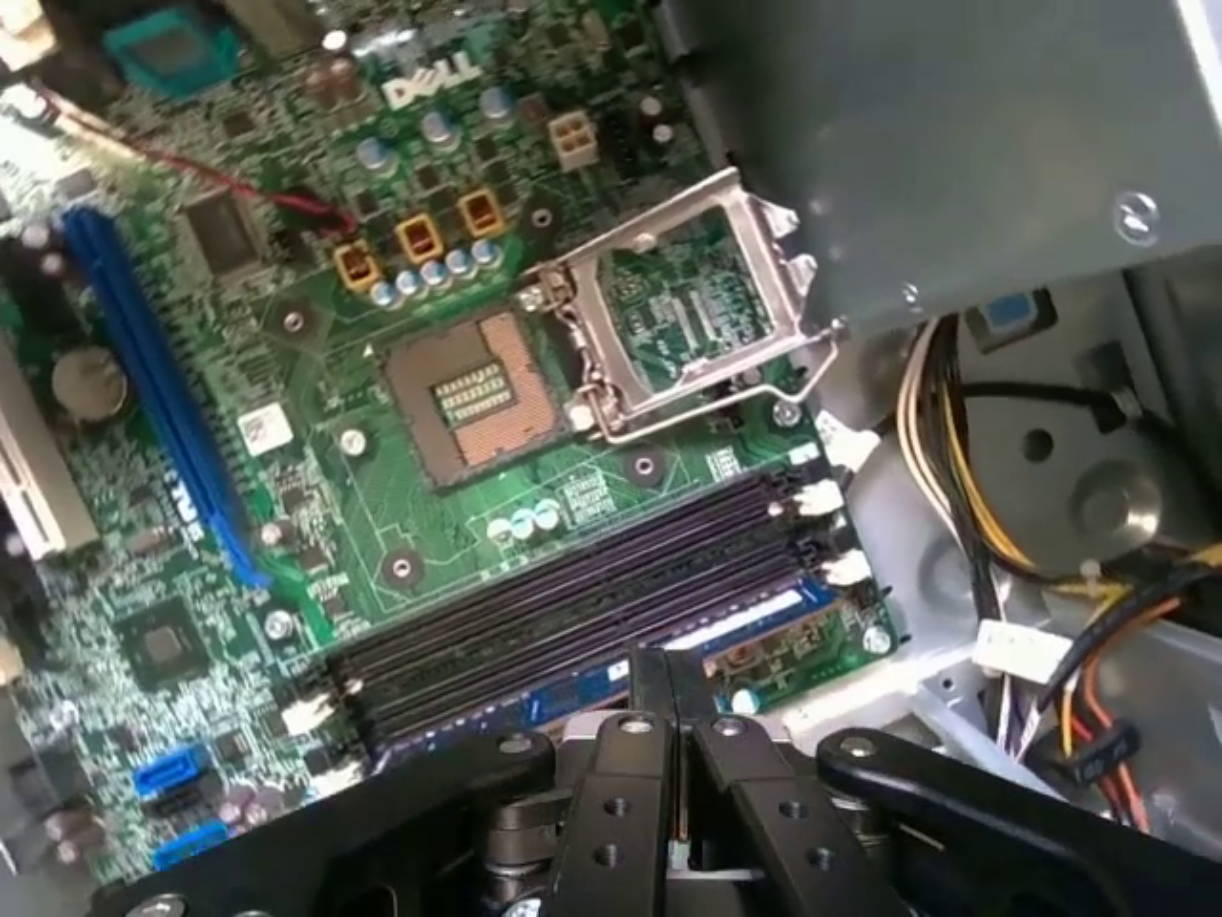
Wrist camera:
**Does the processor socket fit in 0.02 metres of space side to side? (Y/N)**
N

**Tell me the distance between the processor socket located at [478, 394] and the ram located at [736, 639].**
Around 0.096 metres.

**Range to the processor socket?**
About 0.212 metres.

